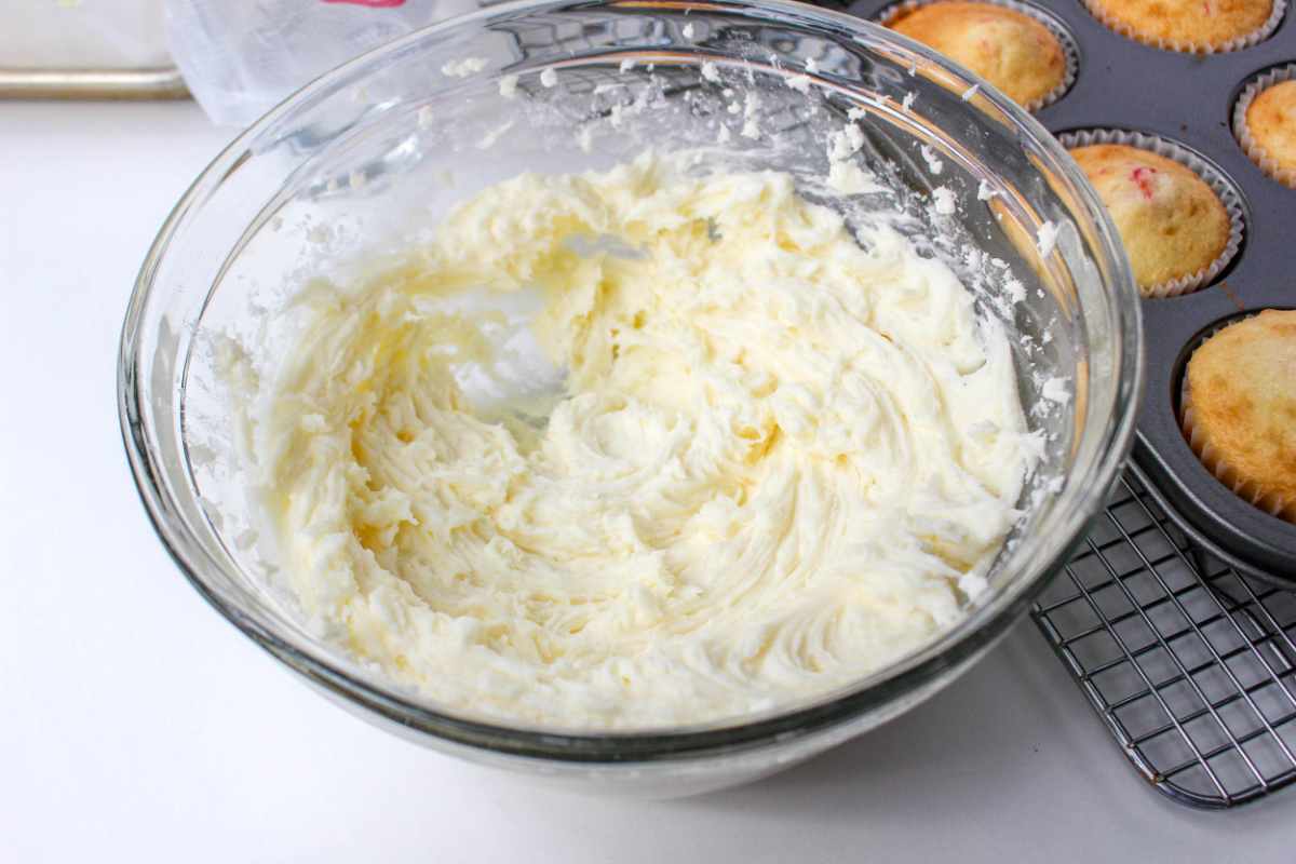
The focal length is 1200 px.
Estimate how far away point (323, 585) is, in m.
0.34
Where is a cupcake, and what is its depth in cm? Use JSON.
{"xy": [1158, 213], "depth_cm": 42.0}
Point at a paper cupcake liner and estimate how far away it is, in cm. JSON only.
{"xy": [1197, 169], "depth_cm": 44.3}
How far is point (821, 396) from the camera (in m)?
0.38
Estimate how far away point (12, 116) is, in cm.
52.5
